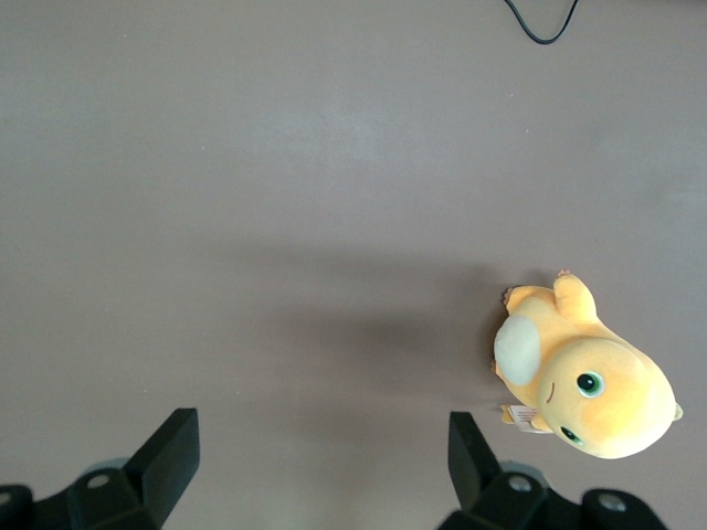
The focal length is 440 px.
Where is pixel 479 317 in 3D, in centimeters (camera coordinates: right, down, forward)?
(16.3, 7.6, 59.6)

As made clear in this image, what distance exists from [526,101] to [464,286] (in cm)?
24.5

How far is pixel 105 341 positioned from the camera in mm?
596

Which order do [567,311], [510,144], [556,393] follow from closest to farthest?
[556,393]
[567,311]
[510,144]

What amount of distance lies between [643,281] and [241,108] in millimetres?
562

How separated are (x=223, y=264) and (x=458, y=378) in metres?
0.357

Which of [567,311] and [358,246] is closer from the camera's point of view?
[567,311]

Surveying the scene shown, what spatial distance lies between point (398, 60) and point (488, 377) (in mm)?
434

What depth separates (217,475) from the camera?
63.6cm

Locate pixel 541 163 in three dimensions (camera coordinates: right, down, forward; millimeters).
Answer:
(229, -124, 556)

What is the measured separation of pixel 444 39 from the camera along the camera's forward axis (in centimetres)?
53.0

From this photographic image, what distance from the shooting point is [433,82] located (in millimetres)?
537

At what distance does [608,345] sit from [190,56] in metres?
0.558

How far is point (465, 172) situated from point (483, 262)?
11.9 centimetres

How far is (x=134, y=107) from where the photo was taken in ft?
1.766

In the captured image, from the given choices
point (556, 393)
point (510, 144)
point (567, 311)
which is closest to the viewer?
point (556, 393)

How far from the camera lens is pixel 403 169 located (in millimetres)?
555

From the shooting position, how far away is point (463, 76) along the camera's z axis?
53.7 cm

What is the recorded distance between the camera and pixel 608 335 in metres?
0.474

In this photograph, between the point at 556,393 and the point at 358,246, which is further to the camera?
the point at 358,246

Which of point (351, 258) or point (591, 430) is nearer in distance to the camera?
point (591, 430)

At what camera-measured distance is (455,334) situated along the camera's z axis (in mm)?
601

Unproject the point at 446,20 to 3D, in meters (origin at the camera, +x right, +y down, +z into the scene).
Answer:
(0.103, -0.289, 0.527)
